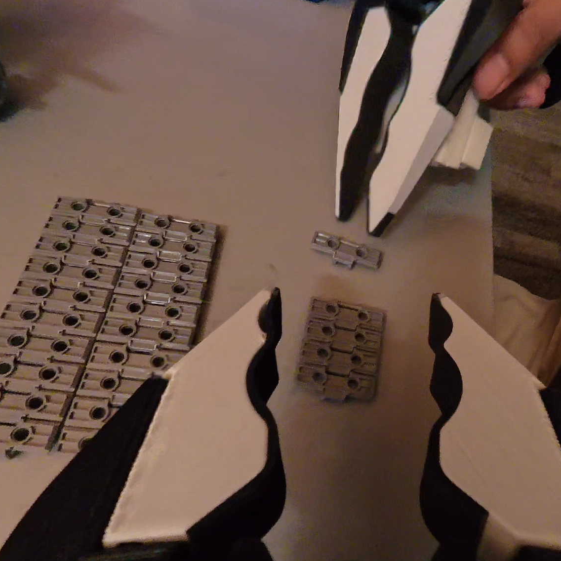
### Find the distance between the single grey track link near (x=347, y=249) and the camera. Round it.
9 inches

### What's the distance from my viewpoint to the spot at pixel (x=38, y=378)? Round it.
7 inches

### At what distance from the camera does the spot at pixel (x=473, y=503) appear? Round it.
2 inches

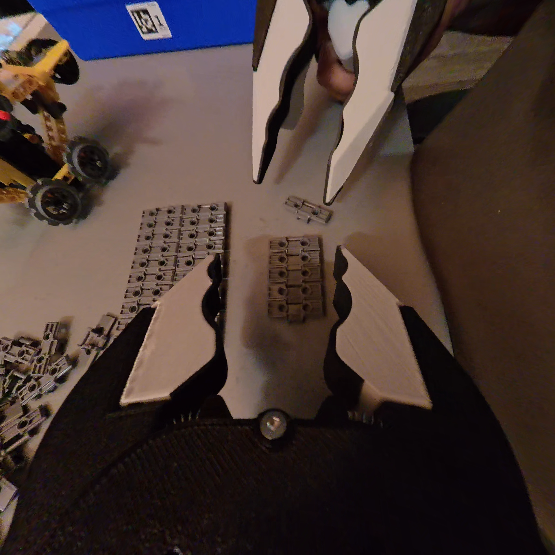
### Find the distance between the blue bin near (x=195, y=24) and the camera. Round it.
11 inches

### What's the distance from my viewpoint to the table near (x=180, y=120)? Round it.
10 inches

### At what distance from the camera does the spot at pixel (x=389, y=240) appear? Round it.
7 inches

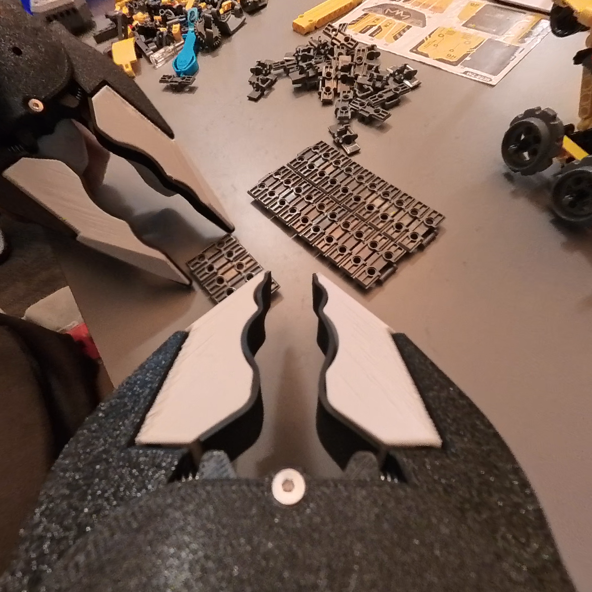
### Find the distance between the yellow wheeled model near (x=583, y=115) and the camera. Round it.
8 inches

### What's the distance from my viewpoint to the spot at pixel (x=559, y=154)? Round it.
7 inches

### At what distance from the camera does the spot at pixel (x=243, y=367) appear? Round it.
3 inches

